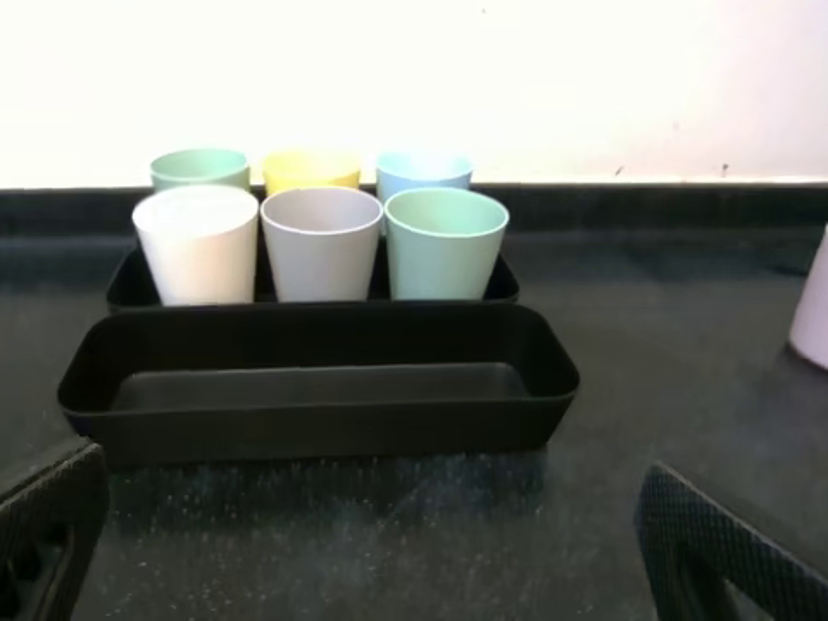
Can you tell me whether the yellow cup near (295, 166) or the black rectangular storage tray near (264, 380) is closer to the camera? Between the yellow cup near (295, 166) and the black rectangular storage tray near (264, 380), the one that comes first in depth is the black rectangular storage tray.
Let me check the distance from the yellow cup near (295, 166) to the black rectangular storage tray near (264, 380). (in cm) distance from the yellow cup near (295, 166) to the black rectangular storage tray near (264, 380) is roughly 20.7 cm
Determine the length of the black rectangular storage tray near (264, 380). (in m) The overall length of the black rectangular storage tray near (264, 380) works out to 0.278 m.
